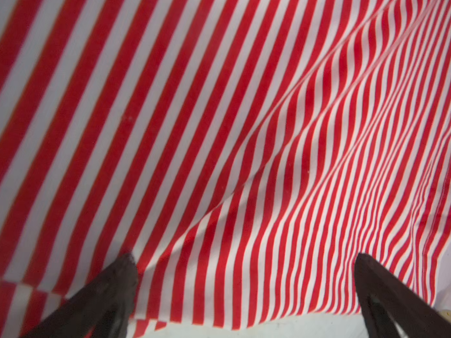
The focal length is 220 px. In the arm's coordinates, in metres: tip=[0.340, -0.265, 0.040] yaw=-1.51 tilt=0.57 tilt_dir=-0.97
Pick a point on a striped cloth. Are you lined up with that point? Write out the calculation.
Striped cloth: at (219, 114)
Going straight down, the gripper lands at: (232, 242)
Offset right in the image ≈ -0.005 m
Offset up in the image ≈ 0.060 m
Image right, in the arm's axes = (cos(yaw), sin(yaw)) = (cos(-1.51), sin(-1.51)) = (0.061, -0.998)
Image up, in the arm's axes = (-sin(yaw), cos(yaw)) = (0.998, 0.061)
Move = offset right × image right + offset up × image up = -0.005 × (0.061, -0.998) + 0.060 × (0.998, 0.061) = (0.060, 0.009) m
Target = tip + move = (0.340, -0.265) + (0.060, 0.009) = (0.400, -0.256) m
Length of the move = √(0.060² + 0.009²) = 0.061 m
Lined up (within 0.02 m)? 0.061 ≥ 0.02, so no
